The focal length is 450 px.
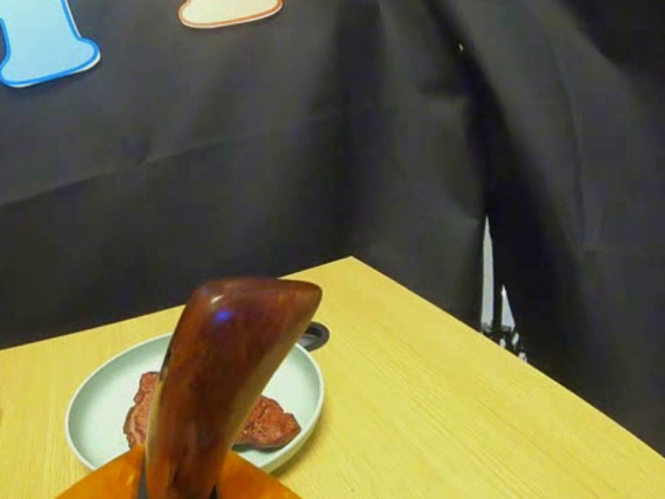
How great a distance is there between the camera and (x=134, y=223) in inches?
21.16

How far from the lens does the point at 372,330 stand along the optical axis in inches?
16.57

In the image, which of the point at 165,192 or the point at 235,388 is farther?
the point at 165,192

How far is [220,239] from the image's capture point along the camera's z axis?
0.596m

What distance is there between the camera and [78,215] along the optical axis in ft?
1.634

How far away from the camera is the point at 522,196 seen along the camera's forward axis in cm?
63.5

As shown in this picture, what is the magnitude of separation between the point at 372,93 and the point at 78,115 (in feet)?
1.414

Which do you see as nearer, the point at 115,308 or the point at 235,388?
the point at 235,388

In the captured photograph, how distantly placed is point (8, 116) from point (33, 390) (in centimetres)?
39.4

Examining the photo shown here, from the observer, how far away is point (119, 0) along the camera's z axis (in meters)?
0.473

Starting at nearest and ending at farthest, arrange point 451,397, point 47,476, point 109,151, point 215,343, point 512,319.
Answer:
point 215,343 → point 47,476 → point 451,397 → point 109,151 → point 512,319

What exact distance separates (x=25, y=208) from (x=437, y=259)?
2.047 ft

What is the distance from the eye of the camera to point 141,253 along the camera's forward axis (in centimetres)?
54.8

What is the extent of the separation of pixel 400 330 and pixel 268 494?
0.330 meters

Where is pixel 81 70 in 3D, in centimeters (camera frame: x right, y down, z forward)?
(-30.6, -27.7, 46.7)

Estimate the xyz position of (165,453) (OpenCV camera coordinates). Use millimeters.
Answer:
(-32, 50, 80)

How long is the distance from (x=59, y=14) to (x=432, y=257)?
0.692 metres

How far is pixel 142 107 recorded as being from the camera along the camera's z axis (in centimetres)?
51.6

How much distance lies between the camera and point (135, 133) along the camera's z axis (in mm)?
519

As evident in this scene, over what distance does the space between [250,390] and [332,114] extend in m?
0.609

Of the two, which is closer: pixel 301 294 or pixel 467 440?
pixel 301 294

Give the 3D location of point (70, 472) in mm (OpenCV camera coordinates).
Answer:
(-167, 180, 230)

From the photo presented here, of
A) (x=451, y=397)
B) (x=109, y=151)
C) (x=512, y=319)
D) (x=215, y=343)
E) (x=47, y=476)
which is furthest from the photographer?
(x=512, y=319)
